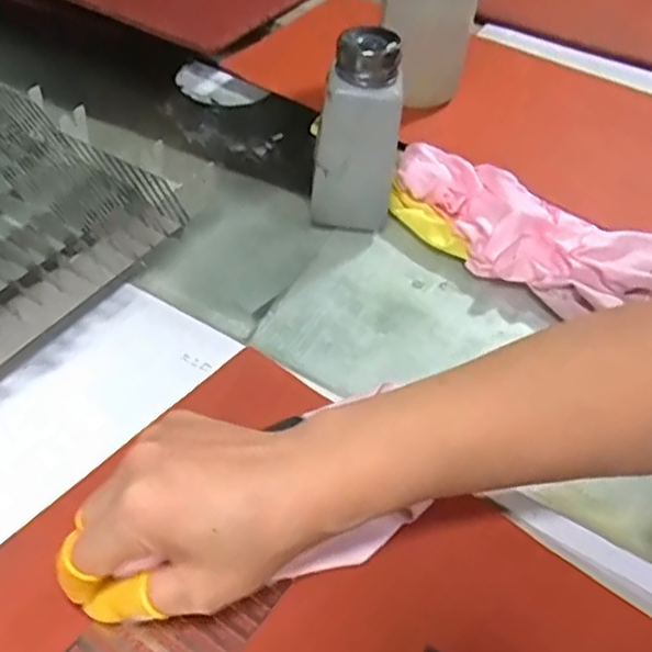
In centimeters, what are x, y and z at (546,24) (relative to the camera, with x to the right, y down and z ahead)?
(34.3, -46.9, 108.5)

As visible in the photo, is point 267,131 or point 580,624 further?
point 267,131

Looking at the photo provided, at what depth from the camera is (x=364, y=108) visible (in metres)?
0.432

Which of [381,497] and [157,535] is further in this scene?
[381,497]

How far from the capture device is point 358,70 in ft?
1.392

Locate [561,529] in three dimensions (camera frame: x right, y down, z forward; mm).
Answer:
(117, 101, 346)

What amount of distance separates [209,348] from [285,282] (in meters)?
0.082

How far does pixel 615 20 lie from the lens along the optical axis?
0.989m

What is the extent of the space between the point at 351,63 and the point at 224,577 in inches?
12.08

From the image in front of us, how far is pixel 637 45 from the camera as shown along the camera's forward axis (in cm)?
100.7

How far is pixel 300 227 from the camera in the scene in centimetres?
50.4

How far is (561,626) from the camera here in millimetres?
306

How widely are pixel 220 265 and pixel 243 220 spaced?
0.166 feet

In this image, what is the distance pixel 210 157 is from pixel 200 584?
0.373 m

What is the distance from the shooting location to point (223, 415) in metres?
0.383

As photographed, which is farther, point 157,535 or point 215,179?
point 215,179

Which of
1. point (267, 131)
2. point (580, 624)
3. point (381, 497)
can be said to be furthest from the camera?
point (267, 131)

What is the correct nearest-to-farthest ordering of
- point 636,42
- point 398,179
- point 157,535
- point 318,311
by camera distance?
point 157,535
point 318,311
point 398,179
point 636,42

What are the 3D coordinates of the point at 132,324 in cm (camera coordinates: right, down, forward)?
(-11.4, -0.1, 41.1)

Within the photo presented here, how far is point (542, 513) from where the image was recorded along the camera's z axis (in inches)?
13.80

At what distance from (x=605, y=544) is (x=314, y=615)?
0.490 ft

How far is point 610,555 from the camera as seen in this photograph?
33.8 cm
